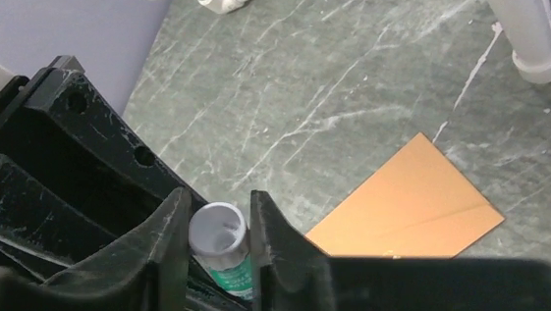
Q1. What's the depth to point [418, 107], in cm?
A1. Looks like 44.6cm.

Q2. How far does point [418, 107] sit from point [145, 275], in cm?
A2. About 41.4cm apart.

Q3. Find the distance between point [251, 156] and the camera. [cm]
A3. It's 56.6cm away.

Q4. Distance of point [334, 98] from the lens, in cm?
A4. It's roughly 50.5cm from the lens.

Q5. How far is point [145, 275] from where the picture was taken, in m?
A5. Around 0.075m.

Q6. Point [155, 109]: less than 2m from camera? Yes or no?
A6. yes

